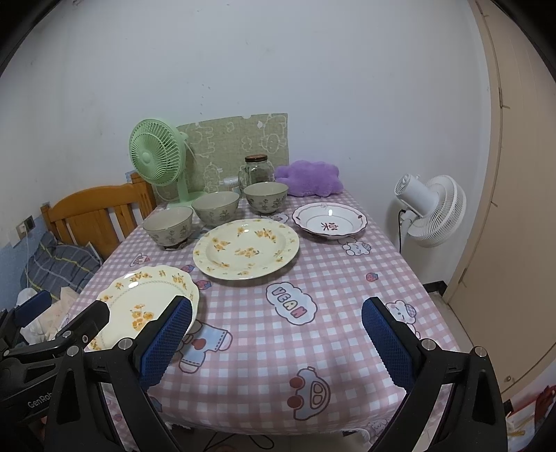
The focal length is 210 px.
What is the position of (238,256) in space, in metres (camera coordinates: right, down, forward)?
(-0.075, 0.036, 0.421)

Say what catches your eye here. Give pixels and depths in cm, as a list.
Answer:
- larger cream flowered plate (246,249): 44.3 cm
- small white plate (328,223): 52.2 cm
- white fan (431,210): 60.3 cm
- cream scalloped plate (145,303): 31.0 cm
- table (330,296): 32.6 cm

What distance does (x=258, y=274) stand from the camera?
33.2 cm

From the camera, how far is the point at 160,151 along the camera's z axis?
0.49 meters

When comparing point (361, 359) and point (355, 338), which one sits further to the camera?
point (355, 338)

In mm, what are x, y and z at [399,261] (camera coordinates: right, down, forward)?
(249, 46, 379)

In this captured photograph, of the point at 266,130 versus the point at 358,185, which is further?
the point at 358,185

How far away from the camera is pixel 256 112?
0.64m

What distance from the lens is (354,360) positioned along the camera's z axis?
0.22 meters

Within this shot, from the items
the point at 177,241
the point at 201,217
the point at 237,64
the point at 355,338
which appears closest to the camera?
the point at 355,338

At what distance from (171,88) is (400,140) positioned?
2.945 feet

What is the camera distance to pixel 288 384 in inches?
8.11

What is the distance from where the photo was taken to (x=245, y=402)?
0.610 feet

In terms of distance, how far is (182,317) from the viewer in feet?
0.32

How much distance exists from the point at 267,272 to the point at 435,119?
0.94 meters

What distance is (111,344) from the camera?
0.23 meters

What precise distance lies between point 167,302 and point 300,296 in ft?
0.73

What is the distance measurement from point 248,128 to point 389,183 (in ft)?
1.94
